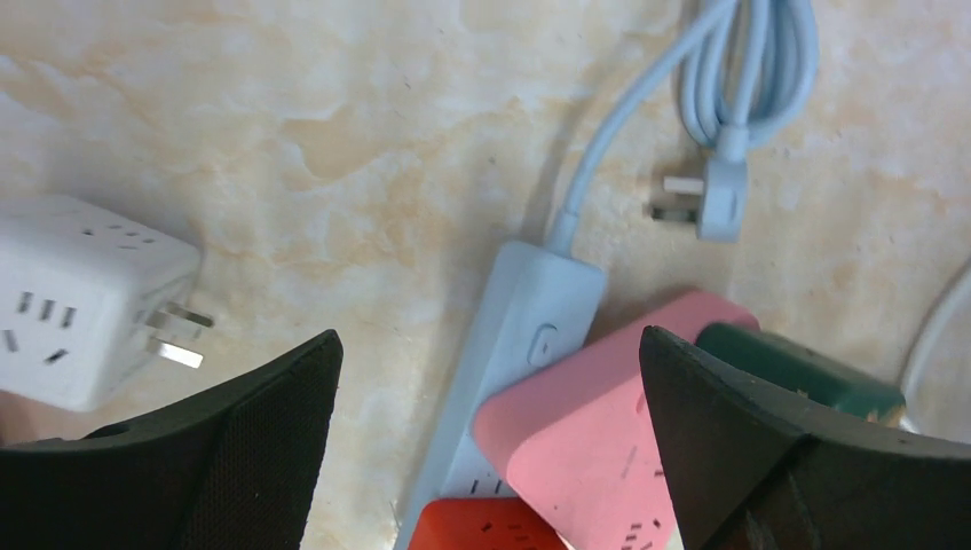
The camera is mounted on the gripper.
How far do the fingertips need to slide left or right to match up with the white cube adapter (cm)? Left by 13.3 centimetres.
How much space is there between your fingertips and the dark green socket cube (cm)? 11.0 centimetres.
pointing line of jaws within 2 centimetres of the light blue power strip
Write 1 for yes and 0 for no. 0
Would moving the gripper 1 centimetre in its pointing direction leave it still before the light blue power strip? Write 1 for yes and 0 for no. 1
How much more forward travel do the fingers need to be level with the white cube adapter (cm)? 1.4 centimetres.
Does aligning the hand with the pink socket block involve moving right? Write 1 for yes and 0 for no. 1
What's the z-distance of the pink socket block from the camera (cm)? 19.9 centimetres.
